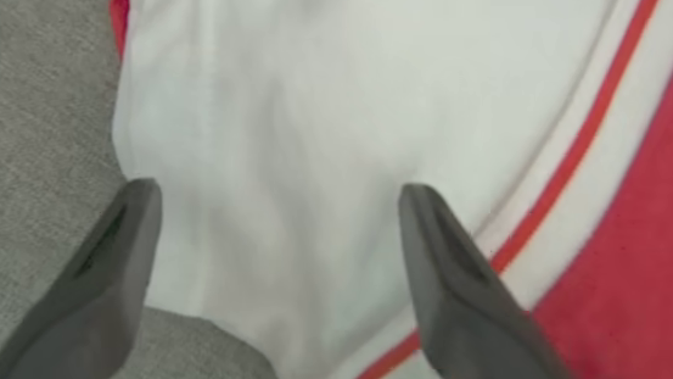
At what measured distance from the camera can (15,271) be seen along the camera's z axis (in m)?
0.131

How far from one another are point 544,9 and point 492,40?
1.4 centimetres

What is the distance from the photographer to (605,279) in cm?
13.8

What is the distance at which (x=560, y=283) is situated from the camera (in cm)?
14.1

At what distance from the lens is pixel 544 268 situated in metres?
0.139

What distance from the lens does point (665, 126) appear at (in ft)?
0.456

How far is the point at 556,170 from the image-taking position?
0.135 meters

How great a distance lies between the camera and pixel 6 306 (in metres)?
0.132

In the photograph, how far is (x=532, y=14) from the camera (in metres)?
0.133

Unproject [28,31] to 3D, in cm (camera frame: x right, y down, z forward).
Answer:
(-6.7, -3.5, 12.1)

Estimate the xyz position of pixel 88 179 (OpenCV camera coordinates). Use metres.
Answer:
(-0.056, -0.002, 0.130)

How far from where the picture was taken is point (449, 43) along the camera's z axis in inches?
5.01

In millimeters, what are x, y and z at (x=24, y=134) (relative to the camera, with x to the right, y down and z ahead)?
(-70, -12, 126)
